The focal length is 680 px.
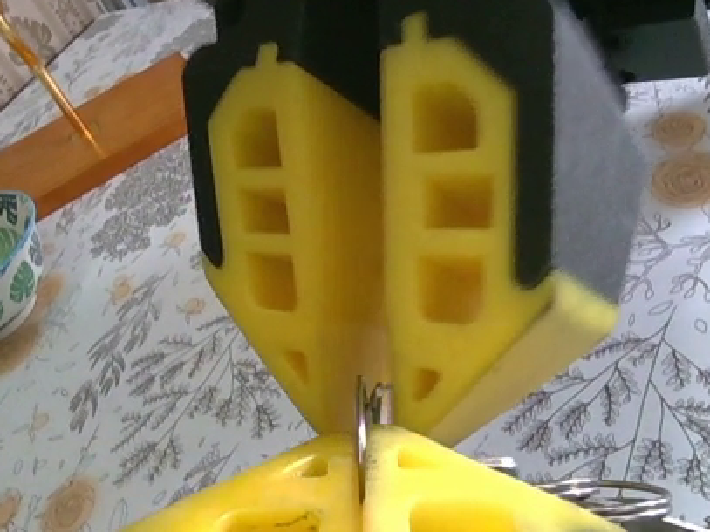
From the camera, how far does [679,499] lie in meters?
0.238

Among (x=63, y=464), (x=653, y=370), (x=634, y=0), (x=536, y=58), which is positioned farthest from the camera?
(x=63, y=464)

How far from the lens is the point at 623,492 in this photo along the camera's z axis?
24.4cm

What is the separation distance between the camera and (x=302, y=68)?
4.15 inches

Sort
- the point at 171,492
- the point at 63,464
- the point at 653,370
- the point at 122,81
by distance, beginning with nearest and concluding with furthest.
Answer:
the point at 653,370 → the point at 171,492 → the point at 63,464 → the point at 122,81

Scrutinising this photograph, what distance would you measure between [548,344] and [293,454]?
0.127 ft

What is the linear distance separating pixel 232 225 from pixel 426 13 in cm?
4.8

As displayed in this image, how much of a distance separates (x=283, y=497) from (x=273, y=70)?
0.214ft

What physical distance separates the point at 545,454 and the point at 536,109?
8.19 inches

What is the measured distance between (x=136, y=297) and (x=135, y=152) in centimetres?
16.0

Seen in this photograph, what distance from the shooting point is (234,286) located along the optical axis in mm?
117

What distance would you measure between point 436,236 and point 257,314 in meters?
0.037

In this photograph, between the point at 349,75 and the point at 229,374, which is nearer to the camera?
the point at 349,75

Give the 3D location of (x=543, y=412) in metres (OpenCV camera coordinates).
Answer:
(0.075, 0.058, 0.276)

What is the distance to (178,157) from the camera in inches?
20.11

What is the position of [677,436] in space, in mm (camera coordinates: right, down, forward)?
(118, 62, 252)

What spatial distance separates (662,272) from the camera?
30.0cm

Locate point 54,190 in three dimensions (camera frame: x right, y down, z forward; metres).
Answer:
(-0.228, -0.057, 0.510)

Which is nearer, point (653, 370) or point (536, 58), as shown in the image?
point (536, 58)

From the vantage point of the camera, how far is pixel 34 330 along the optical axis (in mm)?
424

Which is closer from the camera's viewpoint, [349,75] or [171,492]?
[349,75]

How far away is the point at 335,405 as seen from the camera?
11.2 centimetres

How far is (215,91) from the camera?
114 mm
